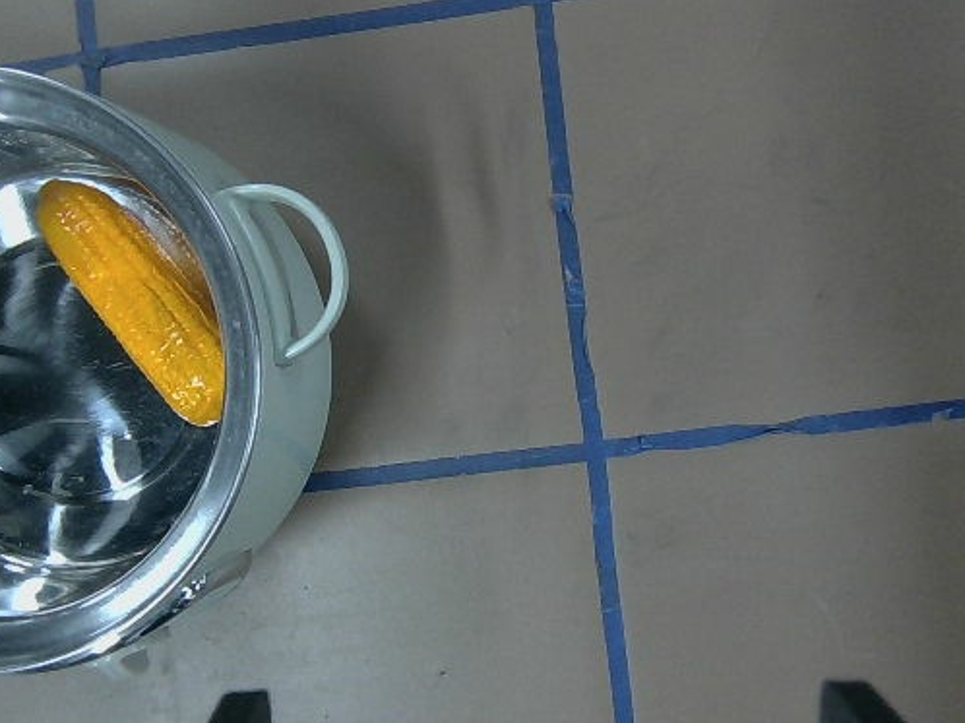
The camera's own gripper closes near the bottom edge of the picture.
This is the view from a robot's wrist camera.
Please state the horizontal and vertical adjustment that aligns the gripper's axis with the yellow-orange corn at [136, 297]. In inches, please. The sideways and vertical offset from the gripper's axis to the yellow-orange corn at [136, 297] is 6.5 inches to the left and 2.9 inches up.
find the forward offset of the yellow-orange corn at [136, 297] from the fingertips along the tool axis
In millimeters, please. 253 millimeters along the approach axis.
